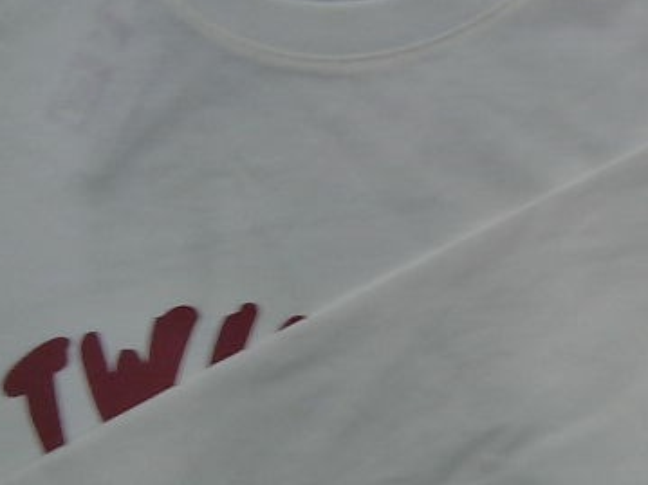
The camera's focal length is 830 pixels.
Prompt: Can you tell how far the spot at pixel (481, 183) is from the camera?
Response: About 0.295 meters from the camera.

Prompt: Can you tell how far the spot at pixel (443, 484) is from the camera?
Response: About 0.281 meters from the camera.

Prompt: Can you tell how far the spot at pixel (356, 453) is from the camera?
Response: About 0.286 meters from the camera.

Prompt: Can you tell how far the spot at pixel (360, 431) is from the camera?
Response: About 0.287 meters from the camera.

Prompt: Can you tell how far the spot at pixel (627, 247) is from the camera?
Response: About 0.283 meters from the camera.

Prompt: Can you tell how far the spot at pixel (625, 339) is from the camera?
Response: About 0.279 meters from the camera.

